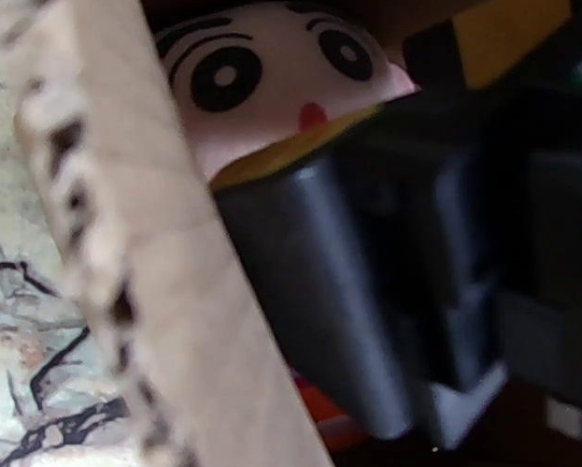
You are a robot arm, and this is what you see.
Estimate how far the point at 453,337 lies from the point at 442,384 in the physical scene.
Answer: 1.4 centimeters
Which object lies further away from the lens, the point at 423,197 or the point at 442,384?
Answer: the point at 442,384
please estimate depth for the point at 435,415
Answer: 10.5 centimeters
Estimate the distance between the camera and the point at 557,310.
Answer: 8.1 centimeters
Which is closest to the camera between the point at 503,34 and the point at 453,337?
Answer: the point at 453,337
